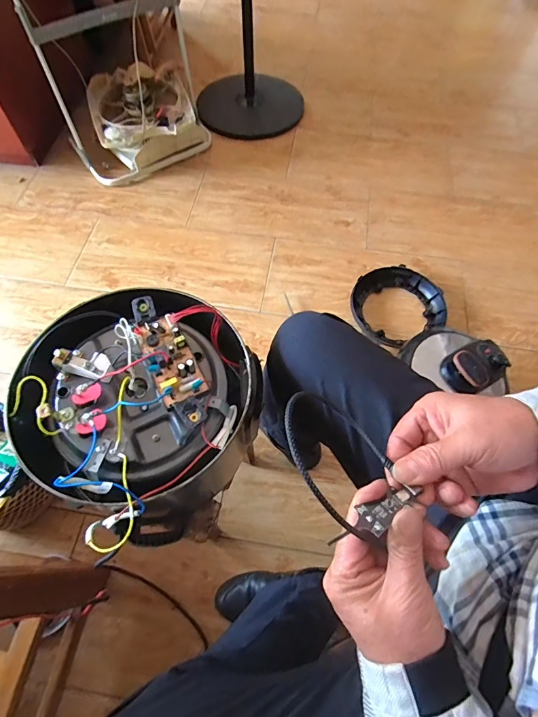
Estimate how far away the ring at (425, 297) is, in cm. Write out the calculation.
Endpoints: (350, 306), (447, 306)
True size ≈ 28.2 cm
Size in pixels = 447 - 350 = 97 px
Focal length ≈ 390 px
Depth = focal length * true size / size in pixels = 390 * 28.2 / 97 = 113.4 cm
